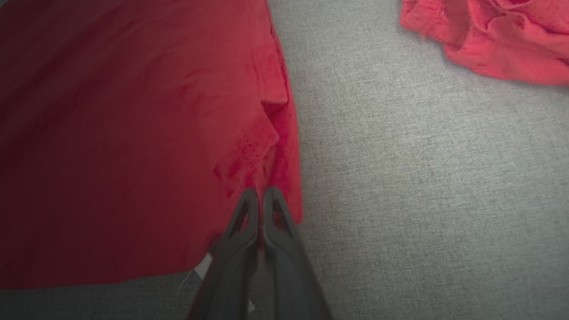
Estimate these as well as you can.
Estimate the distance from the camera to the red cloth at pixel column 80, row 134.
About 19.2 centimetres.
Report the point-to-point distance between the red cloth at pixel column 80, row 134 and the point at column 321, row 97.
About 17.3 centimetres.
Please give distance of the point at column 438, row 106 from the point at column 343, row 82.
About 6.1 centimetres.
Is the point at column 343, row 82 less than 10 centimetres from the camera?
Nope.
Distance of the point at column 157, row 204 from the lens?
About 16.6 centimetres.
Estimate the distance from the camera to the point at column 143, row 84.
About 20.2 centimetres.
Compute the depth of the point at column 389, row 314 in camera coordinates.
About 13.4 centimetres.
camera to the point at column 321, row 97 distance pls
About 18.7 centimetres.
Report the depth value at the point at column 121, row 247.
About 15.8 centimetres.
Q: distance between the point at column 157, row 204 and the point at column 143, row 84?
About 9.3 centimetres.
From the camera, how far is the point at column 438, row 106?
About 17.8 centimetres.
